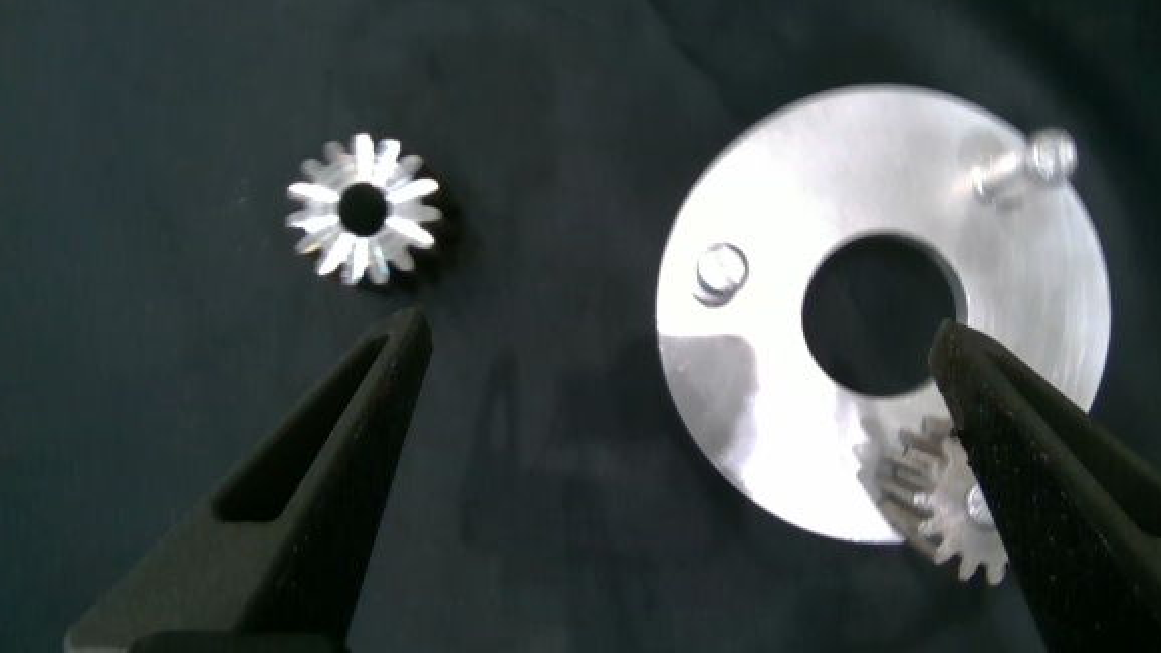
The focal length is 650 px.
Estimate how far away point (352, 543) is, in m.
0.090
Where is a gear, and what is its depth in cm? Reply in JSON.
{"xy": [366, 215], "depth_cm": 18.3}
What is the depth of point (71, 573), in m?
0.205
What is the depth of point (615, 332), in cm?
20.4
